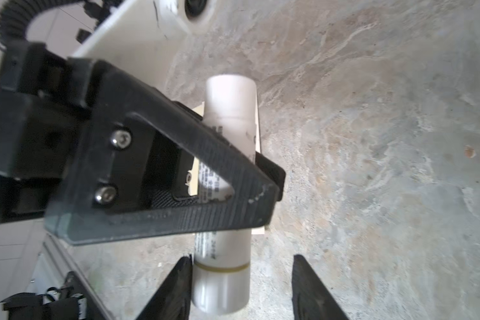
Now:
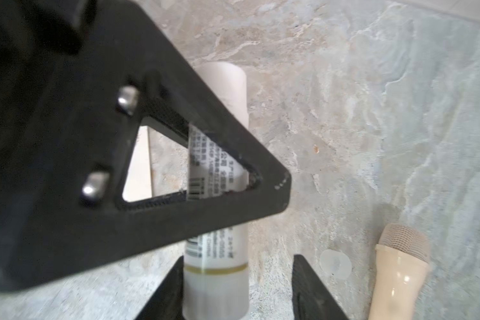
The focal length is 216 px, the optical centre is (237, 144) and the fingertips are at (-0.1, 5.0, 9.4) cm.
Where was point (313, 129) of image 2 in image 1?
[464, 123]
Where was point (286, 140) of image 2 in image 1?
[414, 141]
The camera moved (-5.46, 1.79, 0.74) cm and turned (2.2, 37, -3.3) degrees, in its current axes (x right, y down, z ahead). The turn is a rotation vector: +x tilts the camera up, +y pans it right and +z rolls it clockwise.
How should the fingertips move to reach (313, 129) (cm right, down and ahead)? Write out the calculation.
Same point in image 1: (464, 123)
Lens distortion: small
With the camera's turn undone = (464, 123) rotated by (-2.2, -37, 3.3) degrees = (273, 142)
Shift in x = 273 − 313 = -40 px
Pixels from centre = 273 − 237 = 36 px
Depth = (focal length × move right − pixels from centre × move ahead) ÷ shift = (216 × (-5.46) − 36 × 0.74) ÷ (-40) = (-1179.36 − 26.64) ÷ (-40) = -1206 ÷ (-40) = 30.1 cm
Right of the camera = (x − centre x) × depth ÷ focal length = (313 − 237) × 30.1 ÷ 216 = 10.6 cm
Down from the camera = (y − centre y) × depth ÷ focal length = (129 − 144) × 30.1 ÷ 216 = -2.1 cm
Offset = (right, down, depth) − fingertips = (10.6, -2.1, 30.1) − (-0.1, 5.0, 9.4) = (10.7, -7.1, 20.7) cm
Between the fingers? no
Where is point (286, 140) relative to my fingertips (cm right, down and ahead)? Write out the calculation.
Same point in image 1: (414, 141)
Lens distortion: small
With the camera's turn undone = (414, 141) rotated by (-2.2, -37, 3.3) degrees = (246, 154)
Shift in x = 246 − 286 = -40 px
Pixels from centre = 246 − 237 = 9 px
Depth = (focal length × move right − pixels from centre × move ahead) ÷ shift = (216 × (-5.46) − 9 × 0.74) ÷ (-40) = (-1179.36 − 6.66) ÷ (-40) = -1186.02 ÷ (-40) = 29.7 cm
Right of the camera = (x − centre x) × depth ÷ focal length = (286 − 237) × 29.7 ÷ 216 = 6.7 cm
Down from the camera = (y − centre y) × depth ÷ focal length = (140 − 144) × 29.7 ÷ 216 = -0.5 cm
Offset = (right, down, depth) − fingertips = (6.7, -0.5, 29.7) − (-0.1, 5.0, 9.4) = (6.8, -5.5, 20.3) cm
Between the fingers? no
